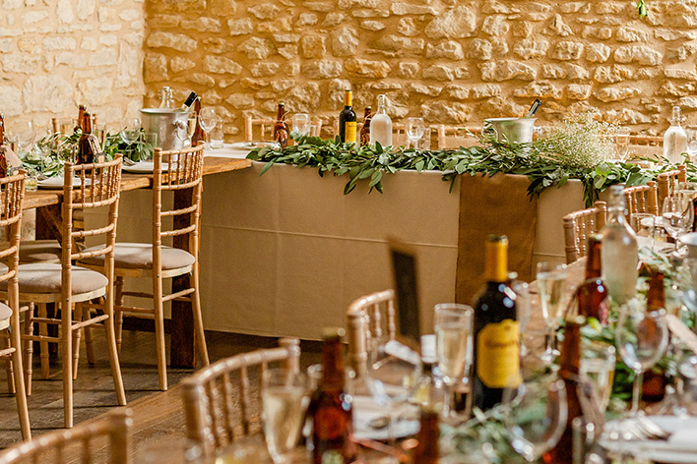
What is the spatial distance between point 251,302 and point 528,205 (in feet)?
4.76

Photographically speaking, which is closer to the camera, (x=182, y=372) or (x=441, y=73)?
(x=182, y=372)

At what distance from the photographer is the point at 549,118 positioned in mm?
7594

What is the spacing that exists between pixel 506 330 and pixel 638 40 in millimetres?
5678

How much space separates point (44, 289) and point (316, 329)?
1.46 metres

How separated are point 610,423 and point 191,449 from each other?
73 cm

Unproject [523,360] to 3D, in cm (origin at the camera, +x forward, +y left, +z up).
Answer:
(213, -30, -22)

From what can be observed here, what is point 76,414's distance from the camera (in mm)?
4792

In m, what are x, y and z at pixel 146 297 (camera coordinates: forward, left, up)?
(5.70, 0.93, -0.30)

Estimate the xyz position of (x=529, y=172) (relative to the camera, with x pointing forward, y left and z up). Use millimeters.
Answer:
(5128, -754, 248)

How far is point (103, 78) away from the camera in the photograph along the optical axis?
310 inches

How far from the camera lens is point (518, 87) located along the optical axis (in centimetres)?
760

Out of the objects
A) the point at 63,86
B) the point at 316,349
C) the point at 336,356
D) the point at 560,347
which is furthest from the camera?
the point at 63,86

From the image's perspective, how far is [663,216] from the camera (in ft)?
11.1

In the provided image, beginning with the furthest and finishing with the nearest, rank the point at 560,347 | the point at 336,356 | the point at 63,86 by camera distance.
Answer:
the point at 63,86
the point at 560,347
the point at 336,356

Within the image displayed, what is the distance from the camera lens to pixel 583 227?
400 cm

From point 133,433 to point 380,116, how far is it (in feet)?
7.16

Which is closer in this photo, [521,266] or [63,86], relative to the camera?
[521,266]

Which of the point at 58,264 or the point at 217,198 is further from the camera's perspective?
the point at 217,198

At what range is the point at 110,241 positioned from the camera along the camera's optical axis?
15.7 feet

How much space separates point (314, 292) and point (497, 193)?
3.35ft

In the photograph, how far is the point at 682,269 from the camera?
251cm

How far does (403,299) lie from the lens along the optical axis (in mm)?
1891
